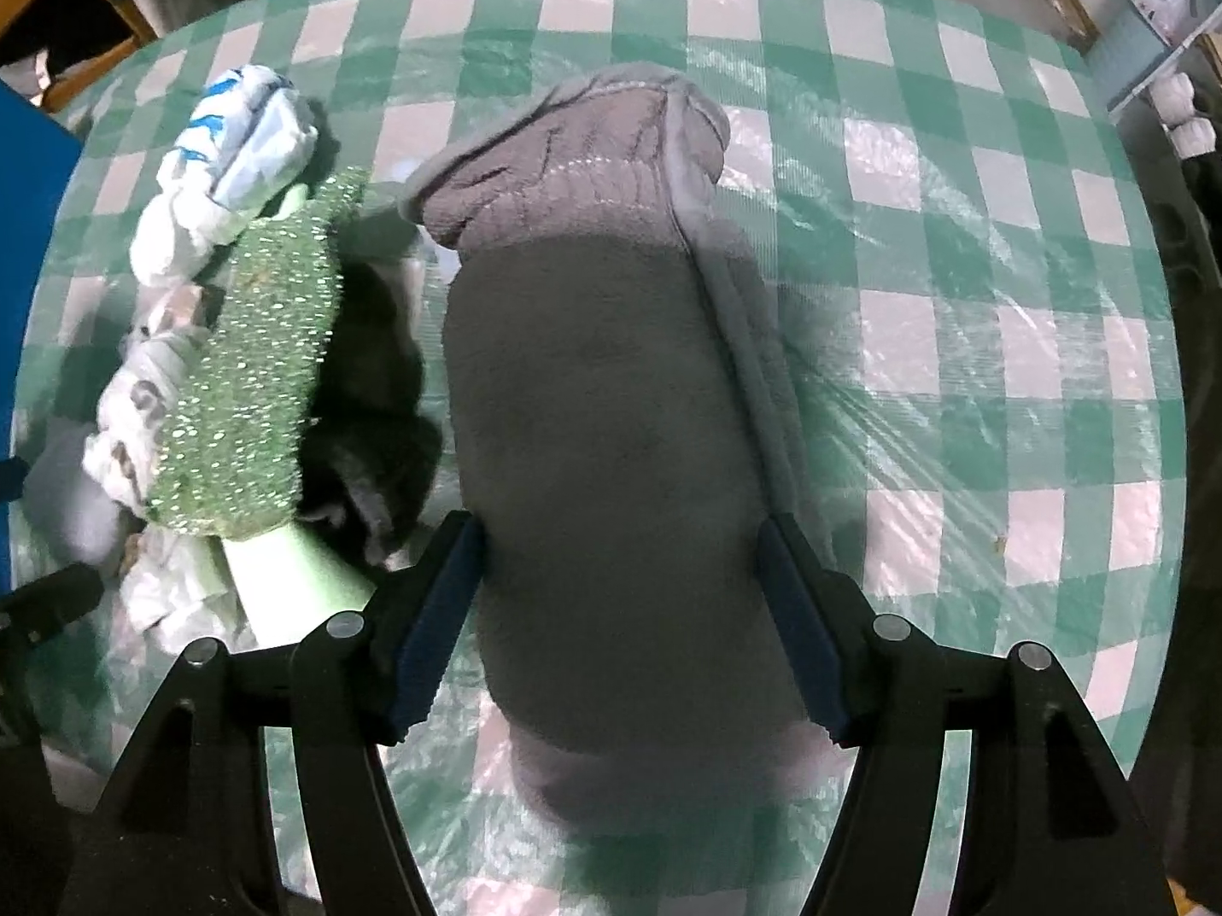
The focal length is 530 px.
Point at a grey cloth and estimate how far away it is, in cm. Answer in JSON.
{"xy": [622, 399], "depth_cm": 11.9}
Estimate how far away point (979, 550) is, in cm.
14.7
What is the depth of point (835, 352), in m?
0.163
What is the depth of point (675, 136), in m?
0.139
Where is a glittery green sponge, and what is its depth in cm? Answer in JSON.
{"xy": [227, 476], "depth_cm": 10.3}
